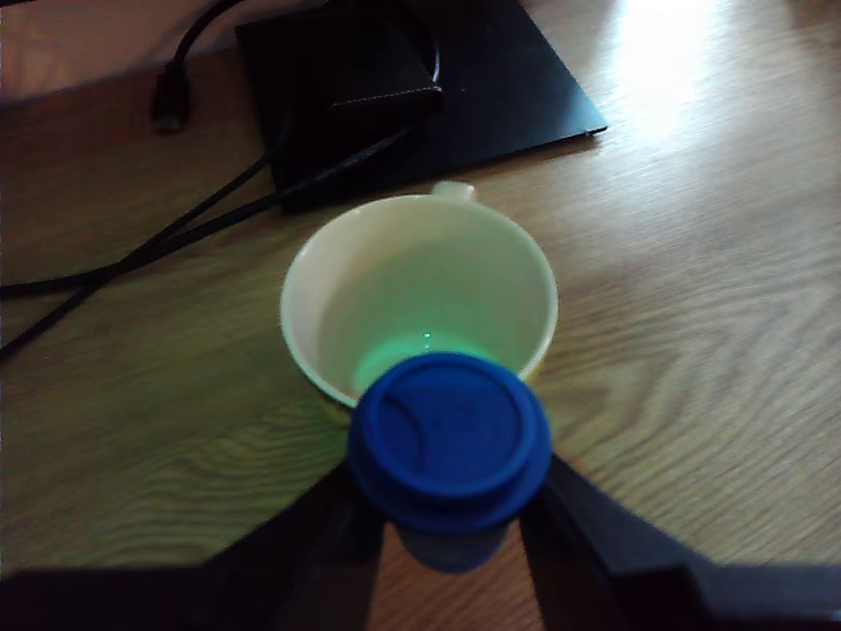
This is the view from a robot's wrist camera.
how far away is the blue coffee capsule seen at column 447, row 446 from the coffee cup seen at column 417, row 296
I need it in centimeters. about 13.6 cm
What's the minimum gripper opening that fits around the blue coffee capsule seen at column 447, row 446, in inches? about 1.2 in
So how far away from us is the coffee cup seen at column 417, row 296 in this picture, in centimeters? about 22.4 cm
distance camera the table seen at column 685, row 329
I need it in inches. about 10.0 in
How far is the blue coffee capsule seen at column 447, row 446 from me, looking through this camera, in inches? about 3.6 in
